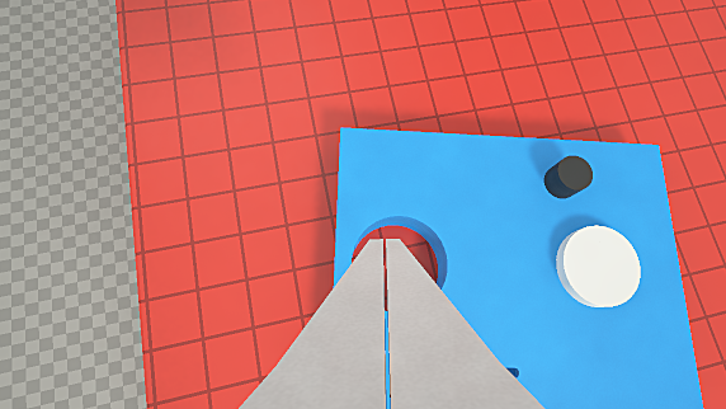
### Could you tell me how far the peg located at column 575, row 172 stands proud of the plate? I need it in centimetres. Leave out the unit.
2

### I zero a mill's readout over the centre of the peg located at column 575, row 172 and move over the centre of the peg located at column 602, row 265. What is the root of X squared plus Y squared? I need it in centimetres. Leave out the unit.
5

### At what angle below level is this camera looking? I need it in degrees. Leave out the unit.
75

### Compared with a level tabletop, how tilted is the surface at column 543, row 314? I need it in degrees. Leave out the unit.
0

